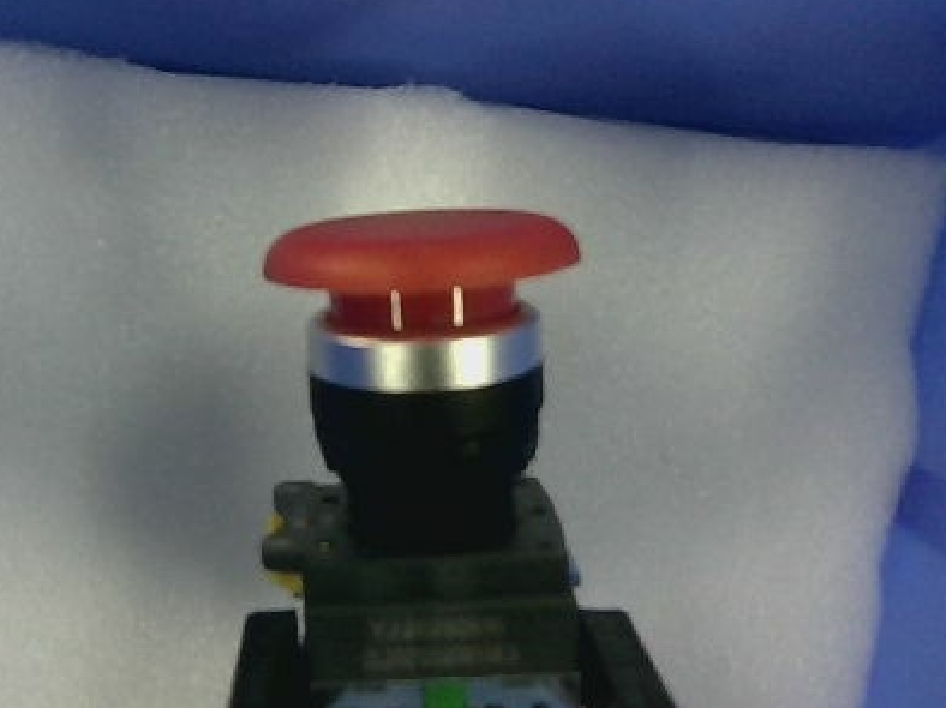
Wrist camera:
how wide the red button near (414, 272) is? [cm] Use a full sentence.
The red button near (414, 272) is approximately 1.5 centimeters in width.
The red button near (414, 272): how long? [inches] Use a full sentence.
The longest side of the red button near (414, 272) is approximately 1.4 inches.
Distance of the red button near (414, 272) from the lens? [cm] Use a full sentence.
The red button near (414, 272) has a depth from the camera of 12.9 centimeters.
